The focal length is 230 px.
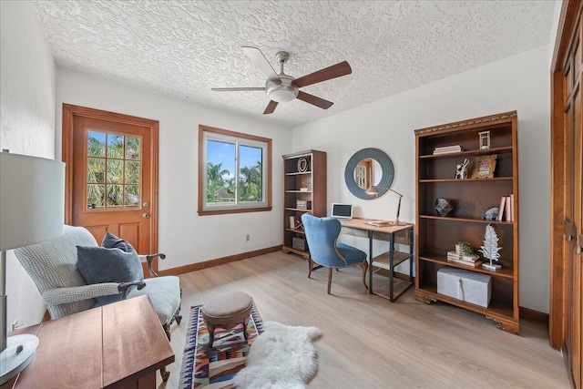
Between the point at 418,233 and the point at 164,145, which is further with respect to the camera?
the point at 164,145

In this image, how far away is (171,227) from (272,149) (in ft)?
7.18

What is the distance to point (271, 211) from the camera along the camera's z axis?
434 cm

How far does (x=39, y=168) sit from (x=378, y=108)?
11.2ft

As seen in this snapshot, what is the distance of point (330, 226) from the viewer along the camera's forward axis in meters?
2.49

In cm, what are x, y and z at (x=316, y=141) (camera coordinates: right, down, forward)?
(46, -97, 416)

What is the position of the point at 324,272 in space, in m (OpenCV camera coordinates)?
(0.48, 1.14, 3.29)

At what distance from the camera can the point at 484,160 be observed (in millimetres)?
2229

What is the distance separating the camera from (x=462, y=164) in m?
2.36

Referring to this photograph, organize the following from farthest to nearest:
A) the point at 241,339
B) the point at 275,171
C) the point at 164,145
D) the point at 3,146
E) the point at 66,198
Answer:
1. the point at 275,171
2. the point at 164,145
3. the point at 66,198
4. the point at 241,339
5. the point at 3,146

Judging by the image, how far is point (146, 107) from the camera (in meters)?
2.96

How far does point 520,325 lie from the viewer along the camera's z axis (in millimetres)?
2021

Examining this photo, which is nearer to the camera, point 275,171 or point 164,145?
point 164,145

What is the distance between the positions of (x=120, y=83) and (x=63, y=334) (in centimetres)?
286

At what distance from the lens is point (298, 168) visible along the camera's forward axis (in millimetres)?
4199

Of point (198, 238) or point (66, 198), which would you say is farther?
point (198, 238)

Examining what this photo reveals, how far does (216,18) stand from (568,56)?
243cm

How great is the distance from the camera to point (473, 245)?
7.86 ft

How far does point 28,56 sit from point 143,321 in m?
1.89

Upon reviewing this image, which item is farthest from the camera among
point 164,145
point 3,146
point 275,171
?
point 275,171

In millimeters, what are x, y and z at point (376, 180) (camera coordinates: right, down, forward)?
(1210, -194, 3225)

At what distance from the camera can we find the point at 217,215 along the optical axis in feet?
12.0

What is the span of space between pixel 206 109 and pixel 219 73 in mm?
1127
